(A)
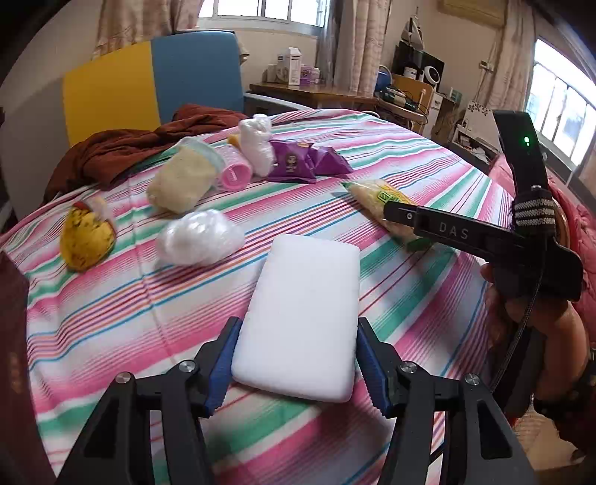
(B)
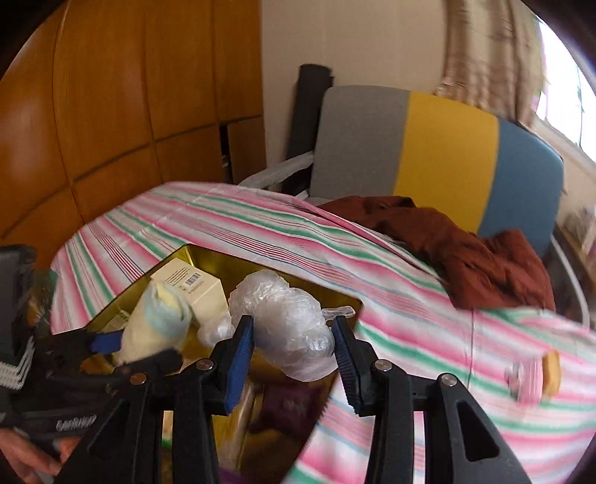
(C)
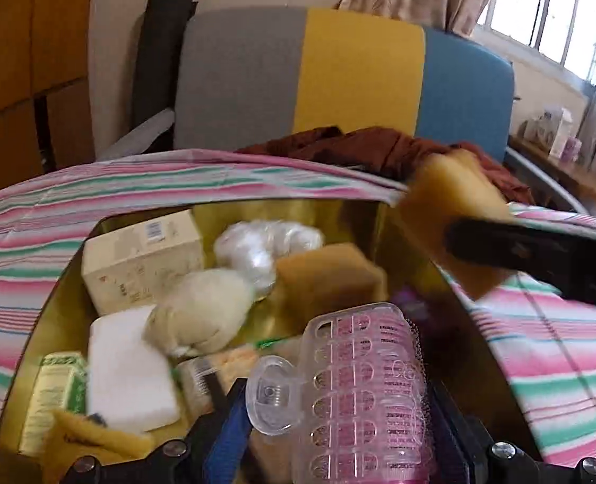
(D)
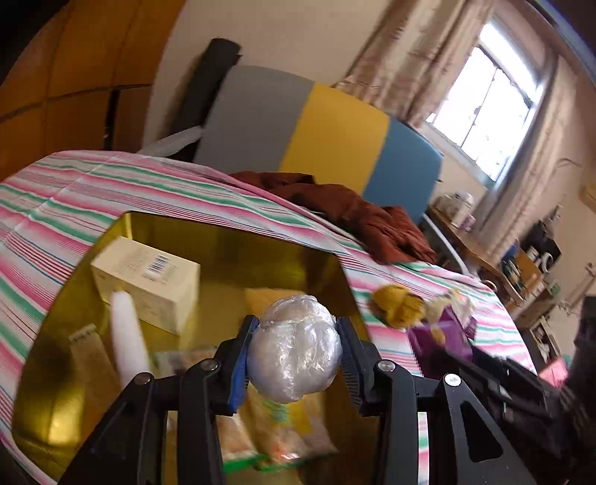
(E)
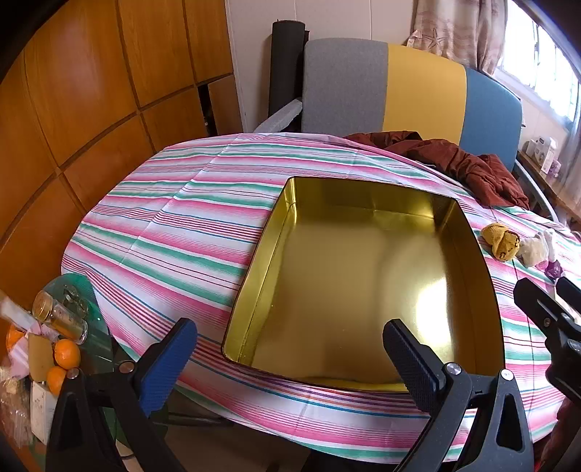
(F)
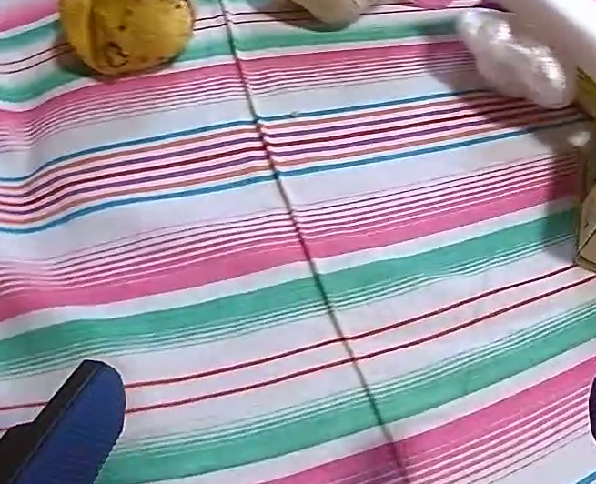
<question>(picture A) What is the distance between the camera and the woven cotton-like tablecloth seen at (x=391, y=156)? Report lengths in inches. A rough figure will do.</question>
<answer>around 14 inches</answer>
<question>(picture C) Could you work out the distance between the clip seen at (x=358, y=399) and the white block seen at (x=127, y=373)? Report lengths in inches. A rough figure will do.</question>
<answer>around 6 inches</answer>
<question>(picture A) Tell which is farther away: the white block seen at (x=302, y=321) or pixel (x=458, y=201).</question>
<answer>pixel (x=458, y=201)</answer>
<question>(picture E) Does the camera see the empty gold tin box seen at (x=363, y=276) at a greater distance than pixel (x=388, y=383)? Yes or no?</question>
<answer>yes</answer>
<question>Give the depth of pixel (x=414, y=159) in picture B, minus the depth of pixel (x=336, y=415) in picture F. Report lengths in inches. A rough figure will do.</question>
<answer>21 inches</answer>
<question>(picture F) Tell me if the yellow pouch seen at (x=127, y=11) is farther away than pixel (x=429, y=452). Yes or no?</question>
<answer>yes</answer>
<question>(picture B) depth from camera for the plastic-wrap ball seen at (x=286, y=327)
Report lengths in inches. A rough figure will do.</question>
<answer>around 4 inches</answer>
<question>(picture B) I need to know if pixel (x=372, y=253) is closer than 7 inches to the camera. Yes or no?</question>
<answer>no</answer>
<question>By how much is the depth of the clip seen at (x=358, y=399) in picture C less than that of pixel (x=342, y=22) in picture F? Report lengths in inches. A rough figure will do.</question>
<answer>7 inches</answer>
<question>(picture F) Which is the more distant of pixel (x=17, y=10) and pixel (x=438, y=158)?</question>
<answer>pixel (x=17, y=10)</answer>
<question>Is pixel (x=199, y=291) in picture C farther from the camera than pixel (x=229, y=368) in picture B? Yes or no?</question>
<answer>yes</answer>
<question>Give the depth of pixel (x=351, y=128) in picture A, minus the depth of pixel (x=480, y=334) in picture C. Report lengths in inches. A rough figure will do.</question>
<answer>11 inches</answer>
